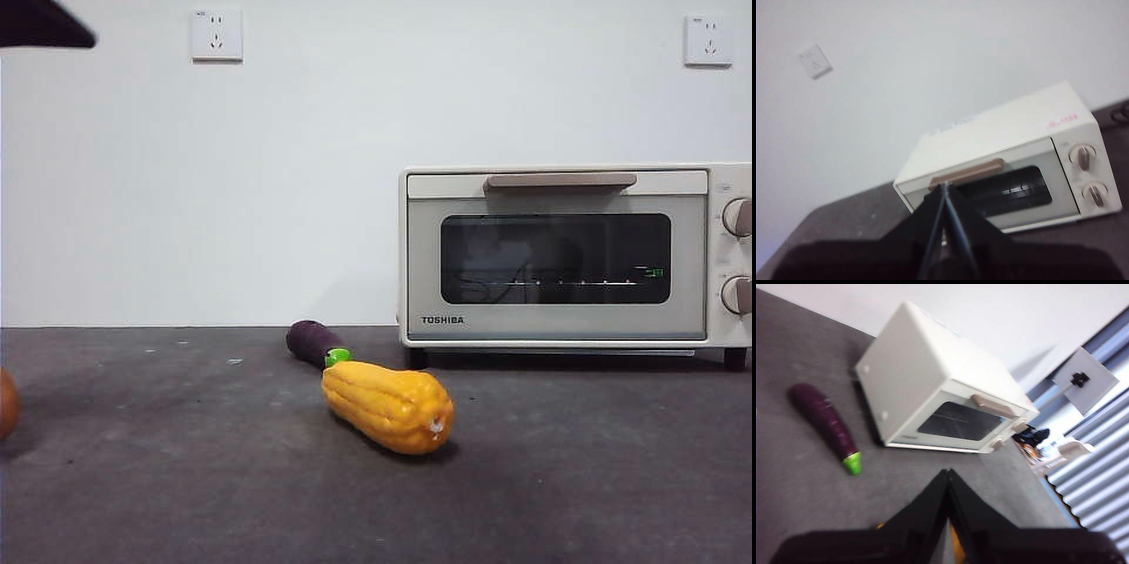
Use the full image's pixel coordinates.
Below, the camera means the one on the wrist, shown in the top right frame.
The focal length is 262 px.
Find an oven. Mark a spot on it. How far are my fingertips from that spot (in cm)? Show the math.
Where the fingertips would meet: at (947, 189), depth ≈ 13.4 cm
Oven: at (1018, 158), depth ≈ 42.1 cm
Forward = object depth − fingertip depth = 42.1 − 13.4 = 28.7 cm
Right of the fingertips ≈ 11.4 cm
Down from the fingertips ≈ 0.5 cm
Straight-line distance = √(forward² + right² + down²) = √(28.7² + 11.4² + 0.5²) = 30.9 cm
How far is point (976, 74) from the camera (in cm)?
78.5
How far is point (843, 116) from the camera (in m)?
0.91
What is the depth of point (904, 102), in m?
0.86
